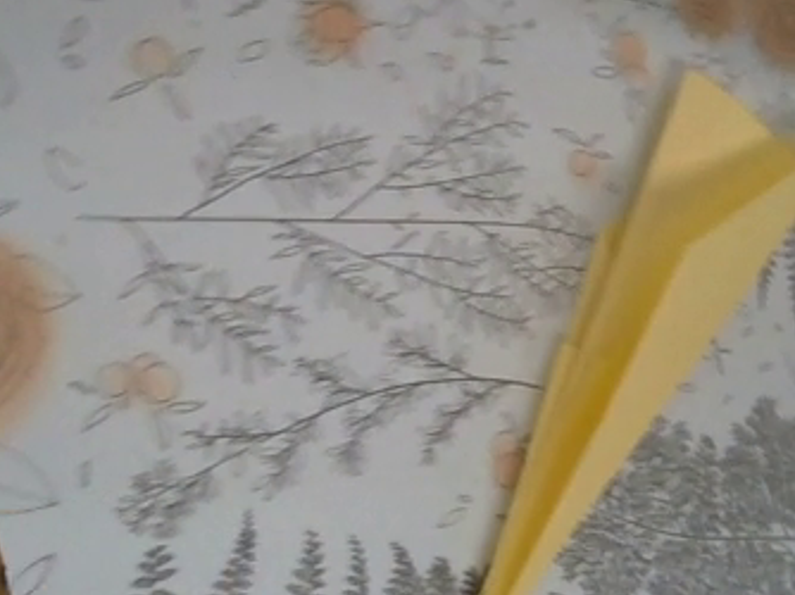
Prompt: Does the paper located at (x=722, y=191) lie left or right of the jaws?
Response: right

Prompt: Seen from my wrist camera, is the floral table cover located at (x=182, y=29) above or below my line, and how far in m?
Response: 0.013 m up

Prompt: How far is the floral table cover located at (x=182, y=29) laterally from where the fingertips are in m?
Response: 0.060 m left

Prompt: In the direction the fingers point, how far is the paper located at (x=722, y=191) ahead of the jaws in m?
Response: 0.211 m

Prompt: How far from the camera would you say the floral table cover located at (x=182, y=29) is in m?
Response: 0.229 m

